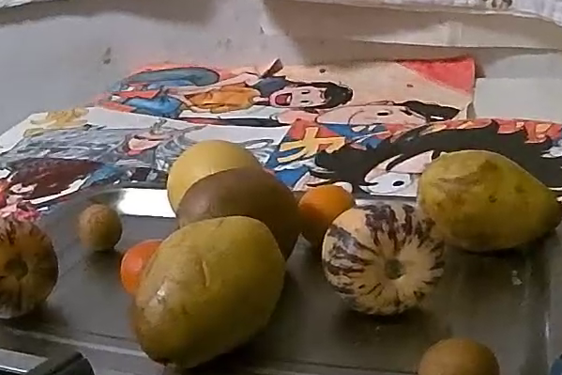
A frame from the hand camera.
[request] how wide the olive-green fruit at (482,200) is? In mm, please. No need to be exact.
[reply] About 65 mm.
